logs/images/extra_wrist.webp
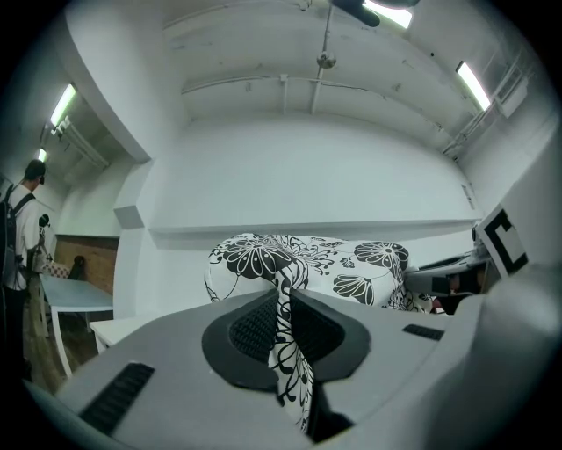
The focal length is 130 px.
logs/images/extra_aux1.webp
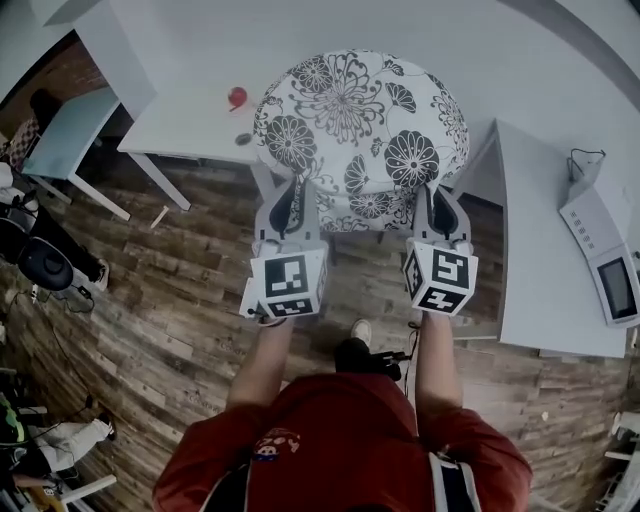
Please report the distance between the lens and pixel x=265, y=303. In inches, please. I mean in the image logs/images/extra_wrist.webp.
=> 3.3 inches, roughly.
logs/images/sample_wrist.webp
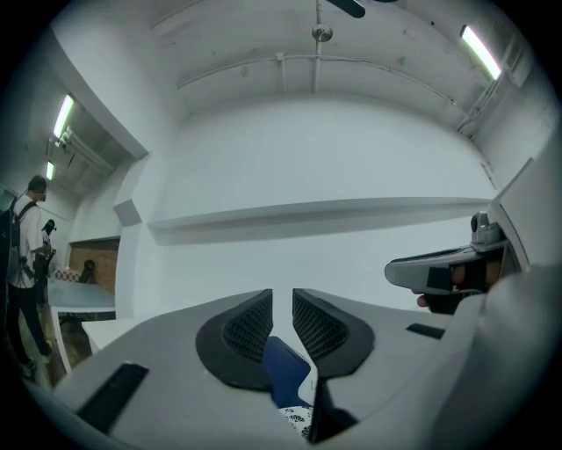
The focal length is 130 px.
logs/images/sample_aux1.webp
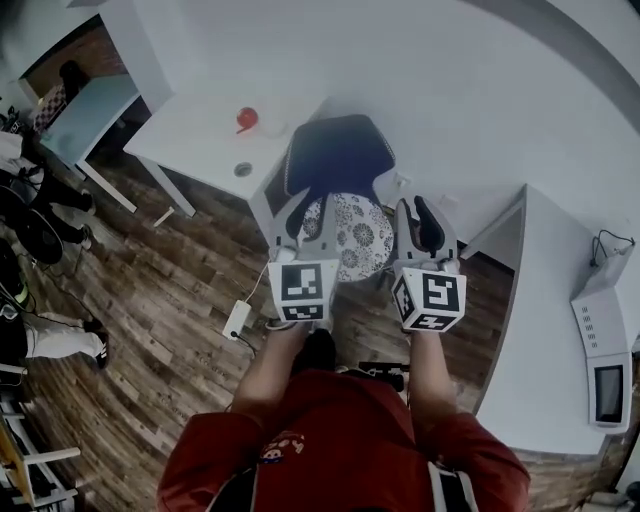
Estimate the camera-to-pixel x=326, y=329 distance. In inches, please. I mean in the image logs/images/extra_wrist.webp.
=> I'd say 2.4 inches.
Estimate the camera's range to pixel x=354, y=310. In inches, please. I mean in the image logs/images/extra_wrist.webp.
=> 2.6 inches.
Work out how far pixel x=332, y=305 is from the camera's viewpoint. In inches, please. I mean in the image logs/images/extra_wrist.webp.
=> Approximately 2.9 inches.
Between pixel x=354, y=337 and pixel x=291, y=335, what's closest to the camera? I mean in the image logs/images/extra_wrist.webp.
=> Pixel x=354, y=337, I think.
